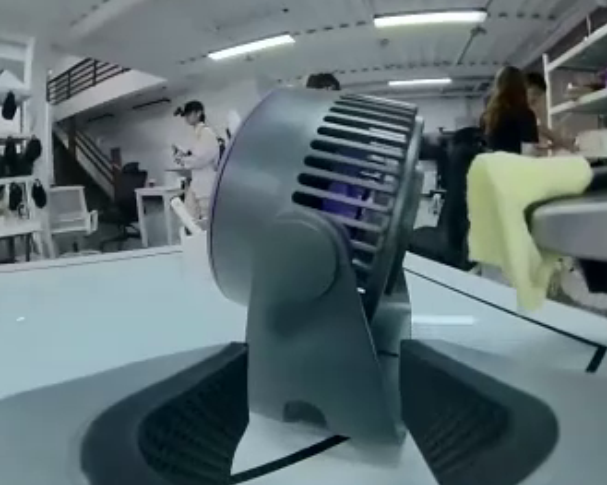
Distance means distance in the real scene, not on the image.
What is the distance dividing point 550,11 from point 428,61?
8.090ft

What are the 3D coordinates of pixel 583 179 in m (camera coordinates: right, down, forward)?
(0.142, -0.028, 0.100)

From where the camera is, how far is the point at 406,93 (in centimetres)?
461.5

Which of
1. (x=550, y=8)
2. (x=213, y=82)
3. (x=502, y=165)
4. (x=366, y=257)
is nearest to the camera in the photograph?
(x=366, y=257)

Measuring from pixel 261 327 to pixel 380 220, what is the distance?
6.6 centimetres

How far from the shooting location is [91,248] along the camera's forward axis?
3177mm

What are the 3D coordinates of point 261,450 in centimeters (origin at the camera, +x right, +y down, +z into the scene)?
(-2.4, 11.4, 13.6)

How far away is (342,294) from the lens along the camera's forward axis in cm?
9.9

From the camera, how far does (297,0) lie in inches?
99.13

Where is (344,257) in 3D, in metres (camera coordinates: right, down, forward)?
(0.014, 0.005, 0.095)

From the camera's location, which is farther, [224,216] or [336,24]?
[336,24]

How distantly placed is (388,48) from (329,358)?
16.705 ft

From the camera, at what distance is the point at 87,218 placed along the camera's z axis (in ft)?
8.623

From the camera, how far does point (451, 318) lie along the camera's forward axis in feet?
0.786

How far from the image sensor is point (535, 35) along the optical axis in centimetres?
261.7

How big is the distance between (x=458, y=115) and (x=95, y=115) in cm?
751.8

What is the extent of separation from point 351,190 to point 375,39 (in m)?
4.703

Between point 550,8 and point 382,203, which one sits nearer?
point 382,203

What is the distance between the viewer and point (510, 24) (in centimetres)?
252.2

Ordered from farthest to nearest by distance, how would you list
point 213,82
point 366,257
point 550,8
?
point 213,82 > point 550,8 > point 366,257

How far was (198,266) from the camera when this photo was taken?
14.11 inches

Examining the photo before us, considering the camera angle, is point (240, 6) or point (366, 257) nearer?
point (366, 257)

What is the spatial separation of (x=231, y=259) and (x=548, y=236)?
150 millimetres
